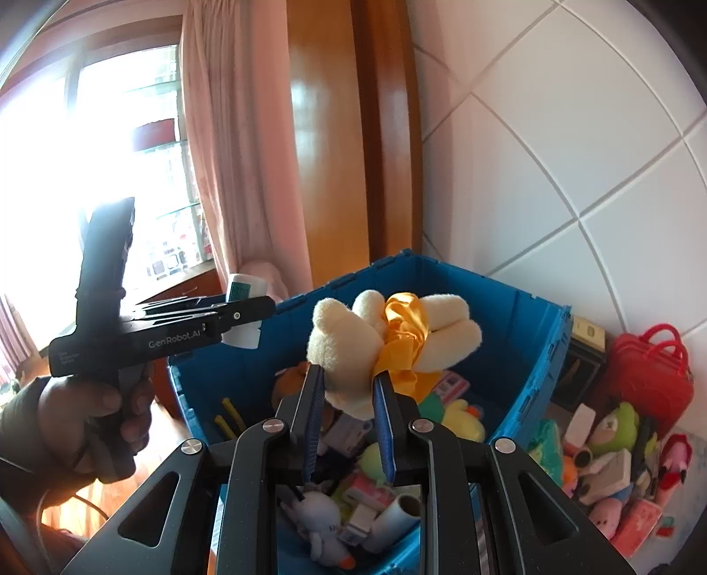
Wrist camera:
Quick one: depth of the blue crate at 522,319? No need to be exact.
47 cm
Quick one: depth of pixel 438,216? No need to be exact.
74 cm
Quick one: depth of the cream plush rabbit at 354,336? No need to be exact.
12 cm
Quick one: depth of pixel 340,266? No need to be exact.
91 cm
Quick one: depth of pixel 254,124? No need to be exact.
117 cm
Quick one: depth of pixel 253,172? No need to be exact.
128 cm
